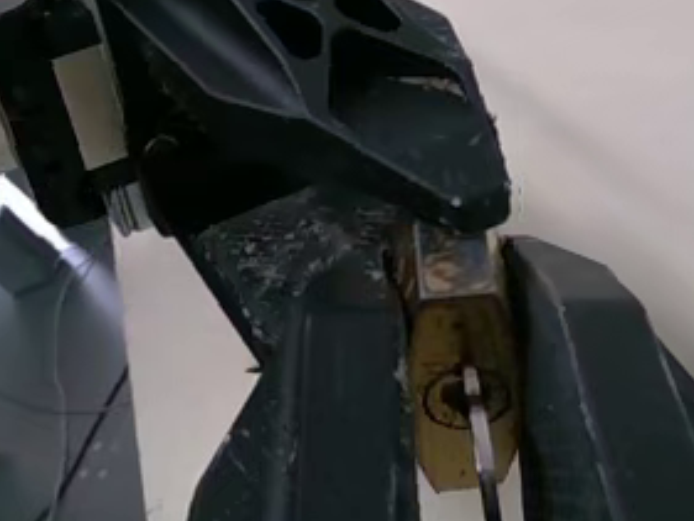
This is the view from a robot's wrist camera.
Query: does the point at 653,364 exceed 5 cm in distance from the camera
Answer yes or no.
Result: yes
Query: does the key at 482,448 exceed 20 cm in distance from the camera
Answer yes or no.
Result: no
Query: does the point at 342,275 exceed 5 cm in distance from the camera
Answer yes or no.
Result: yes
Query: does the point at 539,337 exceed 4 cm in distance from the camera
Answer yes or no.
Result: yes
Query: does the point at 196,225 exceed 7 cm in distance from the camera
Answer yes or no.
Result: yes
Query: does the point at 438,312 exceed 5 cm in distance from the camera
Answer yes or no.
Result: yes
